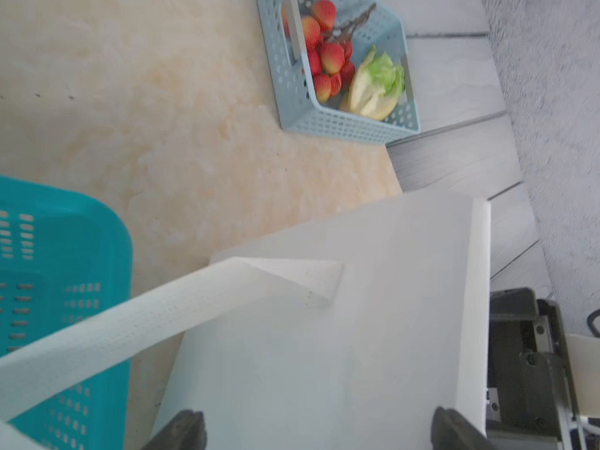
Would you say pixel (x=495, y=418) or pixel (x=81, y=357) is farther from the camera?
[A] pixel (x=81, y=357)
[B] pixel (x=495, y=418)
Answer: B
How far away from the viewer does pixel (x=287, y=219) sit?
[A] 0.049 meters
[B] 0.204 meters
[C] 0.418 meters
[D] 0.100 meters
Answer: C
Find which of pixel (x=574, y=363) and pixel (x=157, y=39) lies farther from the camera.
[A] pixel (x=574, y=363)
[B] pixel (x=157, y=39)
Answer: B
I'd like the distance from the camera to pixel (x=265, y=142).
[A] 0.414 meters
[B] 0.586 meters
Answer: A
